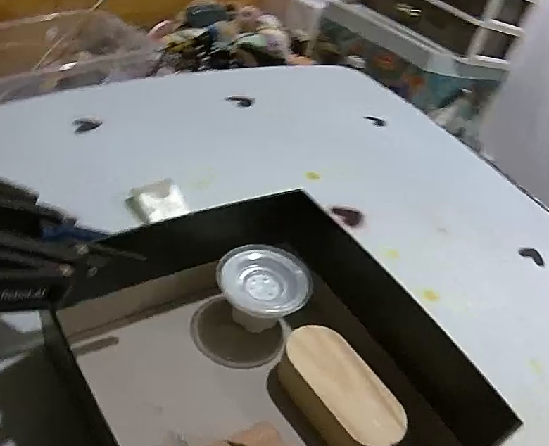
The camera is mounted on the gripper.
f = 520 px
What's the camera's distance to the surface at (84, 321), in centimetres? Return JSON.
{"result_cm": 28.4}
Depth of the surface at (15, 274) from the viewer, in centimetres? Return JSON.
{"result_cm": 19.0}
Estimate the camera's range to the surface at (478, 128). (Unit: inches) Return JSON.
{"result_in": 47.6}
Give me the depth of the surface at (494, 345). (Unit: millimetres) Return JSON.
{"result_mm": 362}
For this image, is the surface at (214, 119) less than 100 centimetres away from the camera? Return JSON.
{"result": true}
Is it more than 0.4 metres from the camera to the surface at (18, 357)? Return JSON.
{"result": false}
